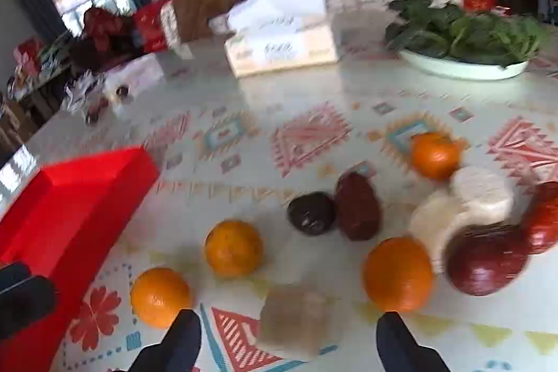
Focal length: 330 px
1. Which would be easier to squeeze onto a nearly full shelf, the tissue box at (293, 42) or the small dark round fruit at (311, 212)?
a) the tissue box b) the small dark round fruit
b)
2. To describe the small dark round fruit at (311, 212) compared to the tissue box at (293, 42) in real life, which word is accurate, bigger or smaller?
a) smaller b) bigger
a)
